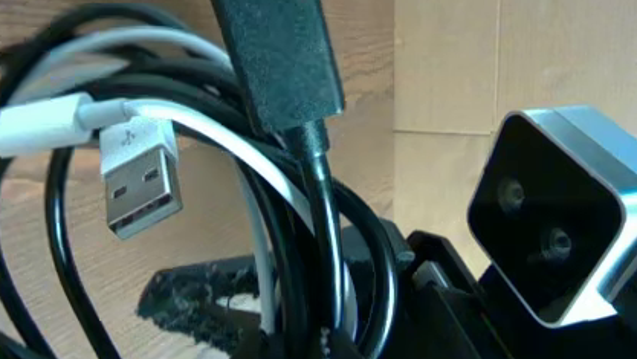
1. Along the viewing direction, how far away is the white plug at [138, 181]?
About 9.8 centimeters from the camera.
2. Depth of pixel [263, 83] from the viewer?
Close to 9.3 centimeters.
3. Tell me which of pixel [526, 318] and pixel [356, 28] is more distant from the lens.
The farther one is pixel [356, 28].
